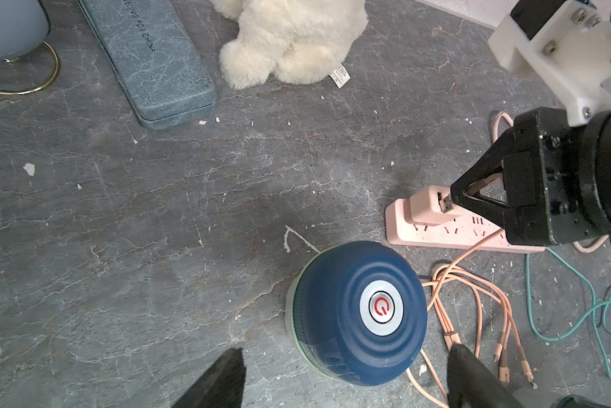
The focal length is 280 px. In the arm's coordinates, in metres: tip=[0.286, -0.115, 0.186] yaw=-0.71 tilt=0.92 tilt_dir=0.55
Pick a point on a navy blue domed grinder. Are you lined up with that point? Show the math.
Navy blue domed grinder: pixel (355, 314)
Spot straight below the gripper: (271, 343)
Gap right in the image ≈ 0.030 m
Gap up in the image ≈ 0.018 m
Image right, in the arm's axes = (cos(yaw), sin(yaw)) = (cos(-0.71), sin(-0.71)) = (0.758, -0.652)
Image up, in the arm's axes = (-sin(yaw), cos(yaw)) = (0.652, 0.758)
Move = gap right · image right + gap up · image up = 0.030 · (0.758, -0.652) + 0.018 · (0.652, 0.758) = (0.034, -0.006) m
New position = tip + move = (0.286, -0.115) + (0.034, -0.006) = (0.320, -0.121) m
Distance to move = √(0.034² + (-0.006)²) = 0.035 m
Lined up (within 0.02 m)? 0.035 ≥ 0.02, so no
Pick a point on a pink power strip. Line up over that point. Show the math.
Pink power strip: pixel (420, 224)
Spot straight below the gripper: (271, 343)
Gap right in the image ≈ 0.140 m
Gap up in the image ≈ 0.107 m
Image right, in the arm's axes = (cos(yaw), sin(yaw)) = (cos(-0.71), sin(-0.71)) = (0.758, -0.652)
Image up, in the arm's axes = (-sin(yaw), cos(yaw)) = (0.652, 0.758)
Move = gap right · image right + gap up · image up = 0.140 · (0.758, -0.652) + 0.107 · (0.652, 0.758) = (0.176, -0.010) m
New position = tip + move = (0.286, -0.115) + (0.176, -0.010) = (0.462, -0.125) m
Distance to move = √(0.176² + (-0.010)²) = 0.176 m
Lined up to begin with (within 0.02 m)? 0.176 ≥ 0.02, so no
